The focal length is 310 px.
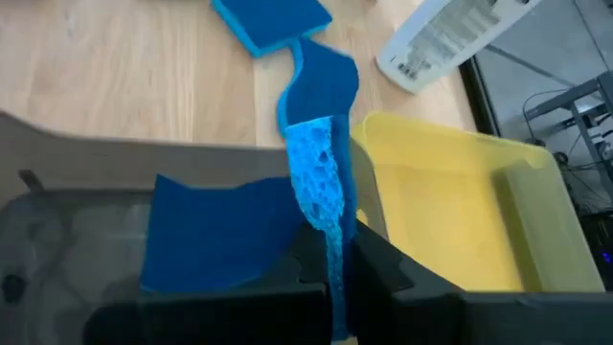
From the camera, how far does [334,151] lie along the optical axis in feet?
0.295

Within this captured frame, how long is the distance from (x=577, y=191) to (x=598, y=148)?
1.063 ft

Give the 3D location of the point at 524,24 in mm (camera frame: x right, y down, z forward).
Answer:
(2089, -1452, 2960)

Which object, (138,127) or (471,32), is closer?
(138,127)

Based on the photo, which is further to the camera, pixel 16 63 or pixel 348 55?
pixel 348 55

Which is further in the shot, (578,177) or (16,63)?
(578,177)

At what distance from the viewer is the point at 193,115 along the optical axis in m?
0.229

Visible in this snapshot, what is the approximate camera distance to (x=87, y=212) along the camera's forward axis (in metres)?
0.178

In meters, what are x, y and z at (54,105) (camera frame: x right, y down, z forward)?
(-0.155, -0.043, 0.188)

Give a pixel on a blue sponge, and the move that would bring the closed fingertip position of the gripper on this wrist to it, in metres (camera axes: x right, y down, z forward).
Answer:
(318, 172), offset (-0.007, -0.019, -0.019)

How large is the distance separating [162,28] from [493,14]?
27.6 cm

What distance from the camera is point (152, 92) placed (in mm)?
220

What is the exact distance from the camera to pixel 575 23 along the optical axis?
11.960 ft

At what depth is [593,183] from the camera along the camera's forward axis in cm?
236.4

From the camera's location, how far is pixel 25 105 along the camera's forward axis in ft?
0.596

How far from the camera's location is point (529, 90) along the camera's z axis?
252.1 centimetres

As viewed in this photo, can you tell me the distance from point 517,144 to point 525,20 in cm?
363.5

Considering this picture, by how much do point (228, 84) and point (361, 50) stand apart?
171mm
